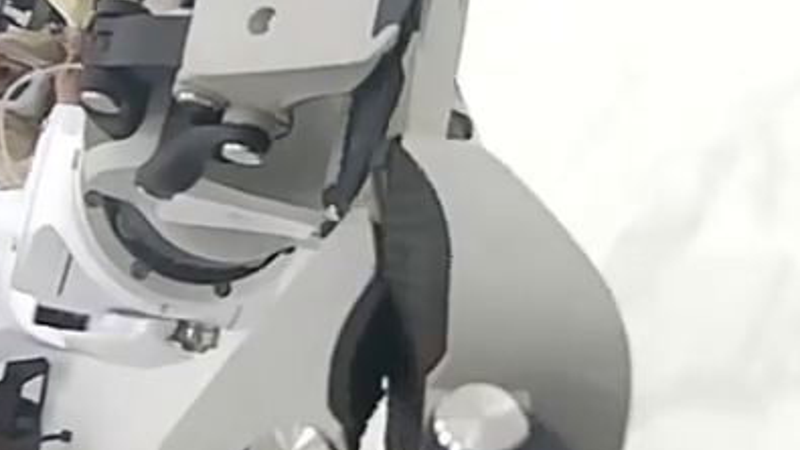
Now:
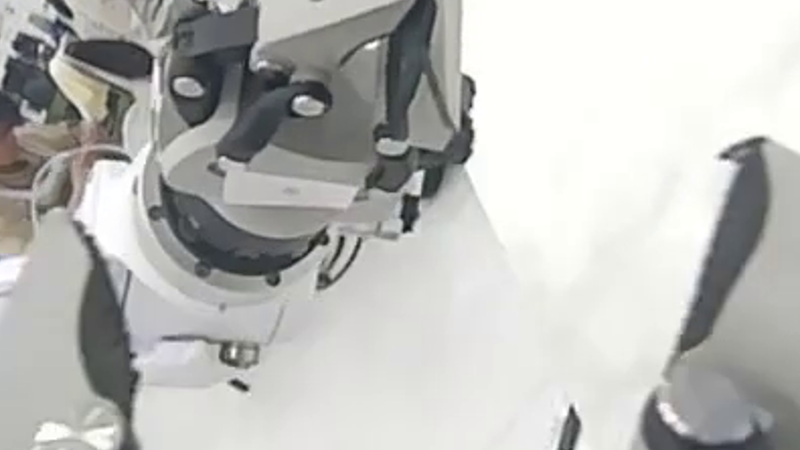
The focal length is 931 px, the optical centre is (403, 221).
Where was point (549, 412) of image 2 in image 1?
hidden
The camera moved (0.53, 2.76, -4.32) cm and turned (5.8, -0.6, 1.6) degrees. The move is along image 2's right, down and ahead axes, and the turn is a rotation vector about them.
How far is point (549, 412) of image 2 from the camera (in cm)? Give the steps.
Match in image 1: hidden, so can't triangulate
Depth by eye ~ 156.0 cm
